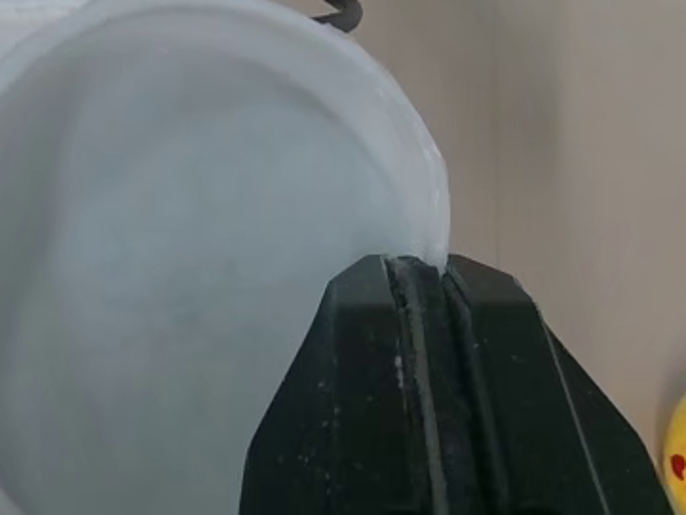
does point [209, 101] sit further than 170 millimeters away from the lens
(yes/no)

No.

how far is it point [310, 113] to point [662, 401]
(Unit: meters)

That's roughly 0.287 meters.

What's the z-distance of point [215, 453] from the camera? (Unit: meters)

Roughly 0.104 meters.

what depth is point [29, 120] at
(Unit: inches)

I'd estimate 3.3 inches.

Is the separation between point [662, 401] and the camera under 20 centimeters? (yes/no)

No.

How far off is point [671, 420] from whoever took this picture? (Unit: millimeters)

It's 326 millimeters away.

